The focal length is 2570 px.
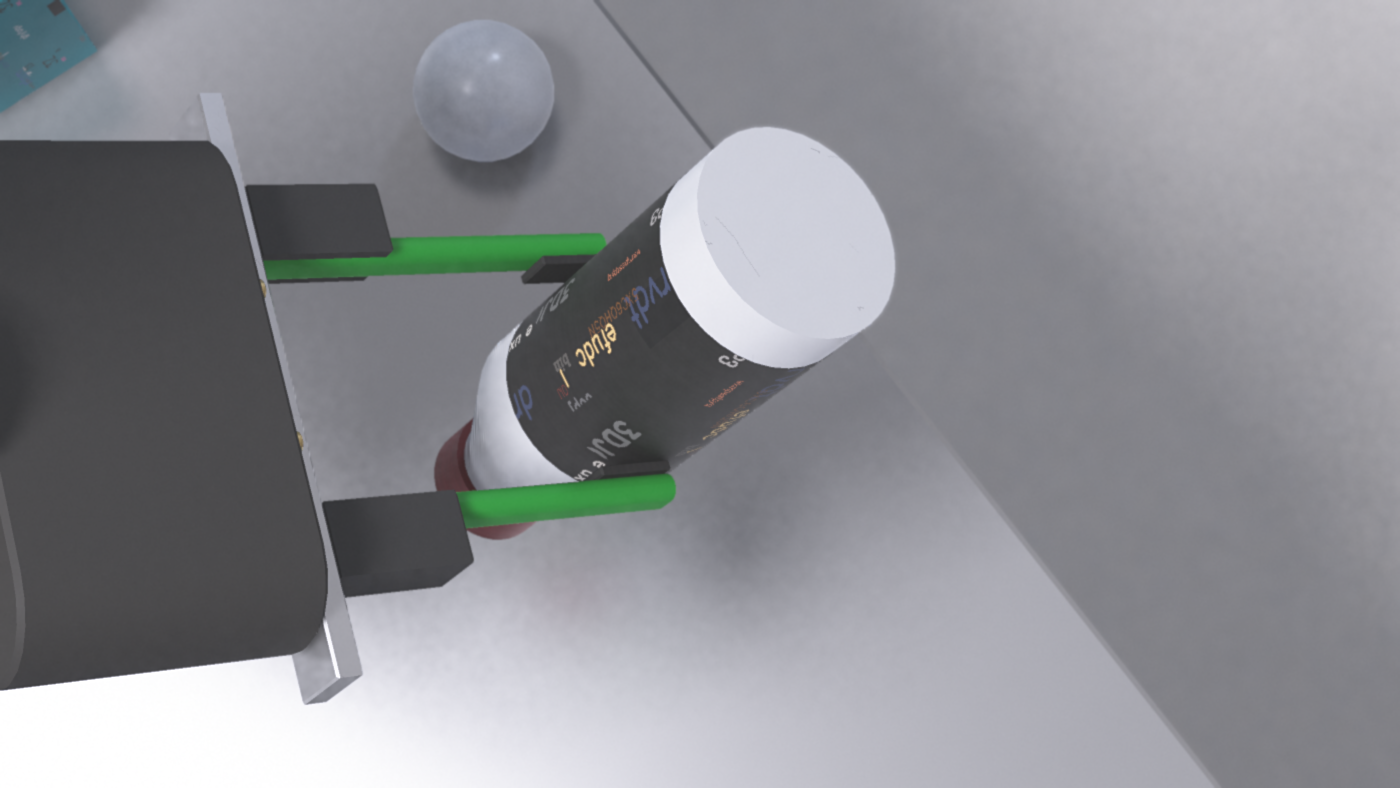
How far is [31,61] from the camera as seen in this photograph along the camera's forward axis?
0.786 m

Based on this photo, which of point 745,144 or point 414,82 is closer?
point 745,144

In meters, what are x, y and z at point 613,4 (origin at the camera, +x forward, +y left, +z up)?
(1.465, 0.049, 0.222)

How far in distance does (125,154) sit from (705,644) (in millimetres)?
302

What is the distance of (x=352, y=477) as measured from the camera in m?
0.783

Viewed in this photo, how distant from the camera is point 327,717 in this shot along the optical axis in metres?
0.769

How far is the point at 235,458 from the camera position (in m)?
0.506

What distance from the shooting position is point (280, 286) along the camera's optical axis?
794 mm

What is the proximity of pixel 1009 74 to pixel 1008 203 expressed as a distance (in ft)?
0.247

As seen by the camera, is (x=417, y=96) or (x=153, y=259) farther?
(x=417, y=96)

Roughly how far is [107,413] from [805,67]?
99.5 cm

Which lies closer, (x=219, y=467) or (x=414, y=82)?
(x=219, y=467)

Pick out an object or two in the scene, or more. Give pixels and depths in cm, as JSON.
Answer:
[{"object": "ball", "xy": [483, 90], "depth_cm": 76.2}]

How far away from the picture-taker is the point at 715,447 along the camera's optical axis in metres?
0.784

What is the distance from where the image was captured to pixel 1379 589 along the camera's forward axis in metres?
1.399

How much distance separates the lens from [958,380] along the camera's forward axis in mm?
1423

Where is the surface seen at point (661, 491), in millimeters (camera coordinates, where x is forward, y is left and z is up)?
(574, 9, -22)
